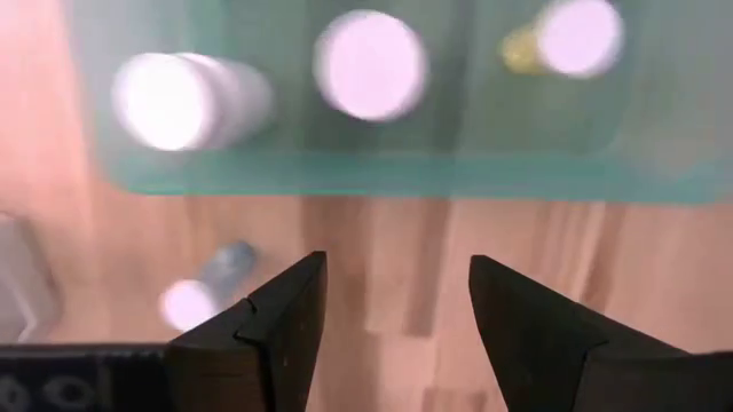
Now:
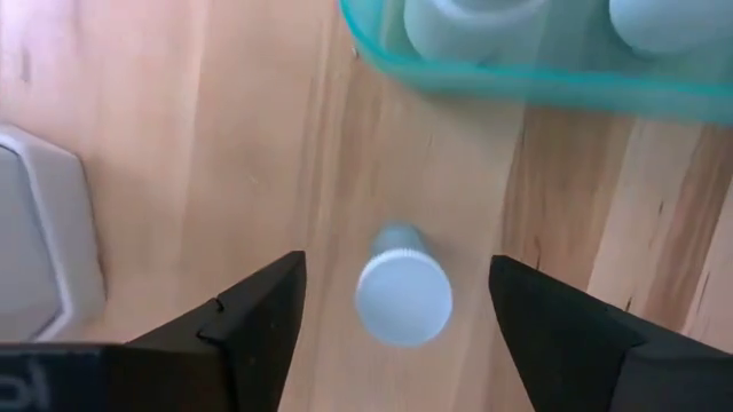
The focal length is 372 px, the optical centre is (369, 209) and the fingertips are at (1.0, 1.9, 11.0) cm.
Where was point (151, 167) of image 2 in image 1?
[68, 220]
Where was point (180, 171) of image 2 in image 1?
[87, 220]
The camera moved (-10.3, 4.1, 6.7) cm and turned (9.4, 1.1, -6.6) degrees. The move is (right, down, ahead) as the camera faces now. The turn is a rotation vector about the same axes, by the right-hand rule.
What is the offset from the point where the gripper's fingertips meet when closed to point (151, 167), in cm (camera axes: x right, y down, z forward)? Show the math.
Same point in image 1: (68, 220)
Lens distortion: small
With the camera's turn undone = (68, 220) rotated by (-9.4, -1.1, 6.6) degrees = (50, 246)
Parallax in x = 50 - 151 = -101 px
Pixels from centre = 50 - 369 = -319 px
Depth = (focal length * move right - pixels from centre * move ahead) / parallax = (372 * (-10.3) - (-319) * 6.7) / (-101) = (-3831.6 - (-2137.3)) / (-101) = -1694.3 / (-101) = 16.8 cm
Right of the camera = (x - centre x) * depth / focal length = (151 - 369) * 16.8 / 372 = -9.8 cm
Down from the camera = (y - centre y) * depth / focal length = (167 - 209) * 16.8 / 372 = -1.9 cm
Offset = (right, down, depth) - fingertips = (-9.8, -1.9, 16.8) - (1.0, 1.9, 11.0) = (-10.8, -3.8, 5.8) cm
Would closing now pinch that exact spot? no
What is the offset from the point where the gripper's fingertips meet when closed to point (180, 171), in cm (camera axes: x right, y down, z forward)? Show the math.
Same point in image 1: (87, 220)
Lens distortion: small
With the camera's turn undone = (87, 220) rotated by (-9.4, -1.1, 6.6) degrees = (69, 248)
Parallax in x = 69 - 180 = -111 px
Pixels from centre = 69 - 369 = -300 px
Depth = (focal length * move right - pixels from centre * move ahead) / parallax = (372 * (-10.3) - (-300) * 6.7) / (-111) = (-3831.6 - (-2010)) / (-111) = -1821.6 / (-111) = 16.4 cm
Right of the camera = (x - centre x) * depth / focal length = (180 - 369) * 16.4 / 372 = -8.3 cm
Down from the camera = (y - centre y) * depth / focal length = (171 - 209) * 16.4 / 372 = -1.7 cm
Offset = (right, down, depth) - fingertips = (-8.3, -1.7, 16.4) - (1.0, 1.9, 11.0) = (-9.3, -3.6, 5.4) cm
Would closing now pinch that exact spot? no
